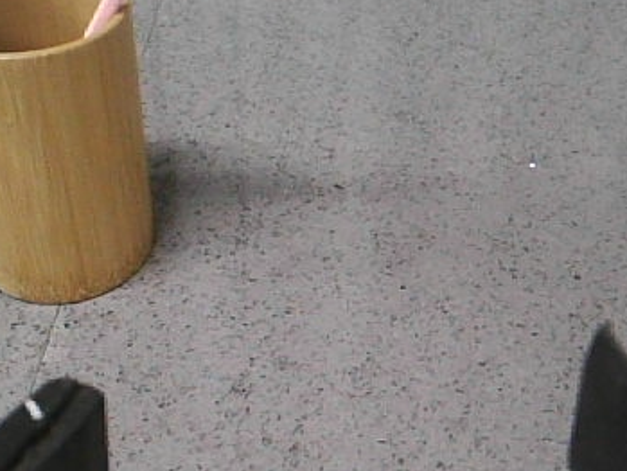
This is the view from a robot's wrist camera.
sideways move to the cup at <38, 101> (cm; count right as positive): -11
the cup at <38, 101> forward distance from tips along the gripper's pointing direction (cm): 22
